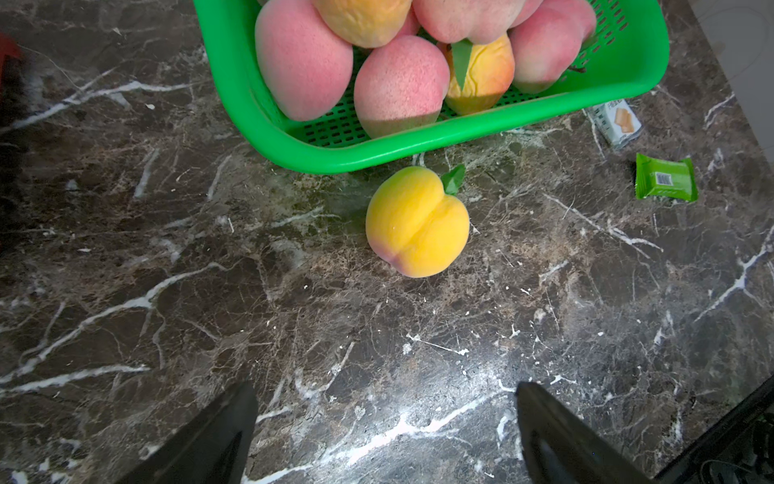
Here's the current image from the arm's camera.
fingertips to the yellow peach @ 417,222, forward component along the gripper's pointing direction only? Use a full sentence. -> Looking down the gripper's axis, the fingertips are behind the yellow peach @ 417,222 by 11.5 centimetres.
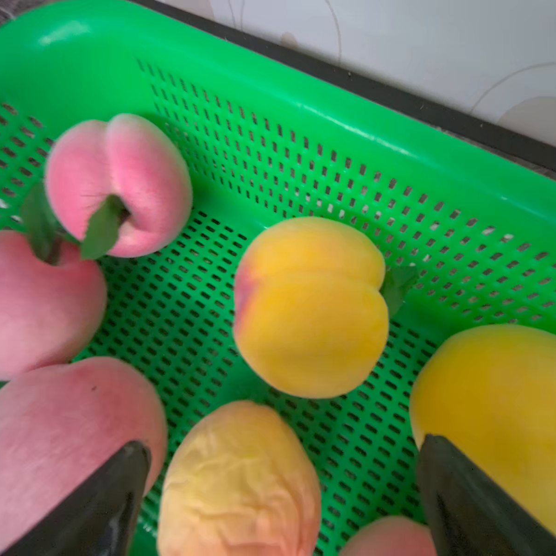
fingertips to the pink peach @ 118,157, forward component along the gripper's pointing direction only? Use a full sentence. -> Looking down the gripper's axis, the fingertips are behind the pink peach @ 118,157 by 10.4 centimetres.
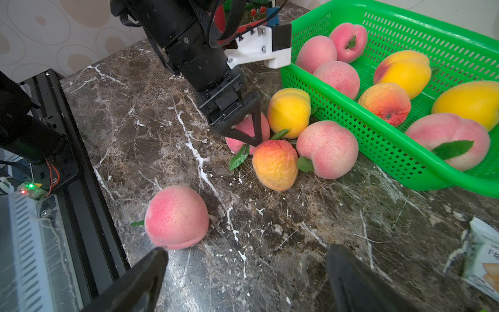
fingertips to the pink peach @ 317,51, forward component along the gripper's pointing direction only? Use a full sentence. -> Looking down the gripper's axis, the fingertips are behind the pink peach @ 317,51 by 31.3 centimetres.
